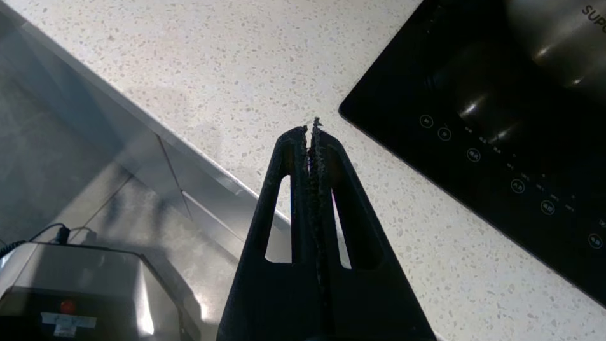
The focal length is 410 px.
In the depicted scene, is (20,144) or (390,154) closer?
(390,154)

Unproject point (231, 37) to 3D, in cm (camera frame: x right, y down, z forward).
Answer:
(-6.6, -12.1, 36.4)

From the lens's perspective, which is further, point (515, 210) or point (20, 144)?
point (20, 144)

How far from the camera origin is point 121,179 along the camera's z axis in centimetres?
112.7

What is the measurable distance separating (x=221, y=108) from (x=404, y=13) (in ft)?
0.676

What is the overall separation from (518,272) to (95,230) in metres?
1.044

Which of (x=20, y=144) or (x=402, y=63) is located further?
(x=20, y=144)

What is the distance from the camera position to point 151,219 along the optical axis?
3.639 feet

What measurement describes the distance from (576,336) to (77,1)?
500 millimetres

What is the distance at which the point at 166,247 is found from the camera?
109.3cm

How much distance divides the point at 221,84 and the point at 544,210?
292mm

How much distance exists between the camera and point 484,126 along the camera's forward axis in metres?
0.375

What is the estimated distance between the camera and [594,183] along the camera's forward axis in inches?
14.86

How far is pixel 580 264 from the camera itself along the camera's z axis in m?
0.351

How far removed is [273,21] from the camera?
37.7cm

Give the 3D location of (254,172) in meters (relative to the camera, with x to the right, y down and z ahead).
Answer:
(-0.041, 0.001, 0.329)

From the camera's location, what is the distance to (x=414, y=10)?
0.410 meters

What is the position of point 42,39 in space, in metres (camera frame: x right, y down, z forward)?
(-0.240, -0.121, 0.353)

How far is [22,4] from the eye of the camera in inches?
13.33

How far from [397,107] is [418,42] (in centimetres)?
7.4

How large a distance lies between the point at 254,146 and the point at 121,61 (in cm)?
13.8
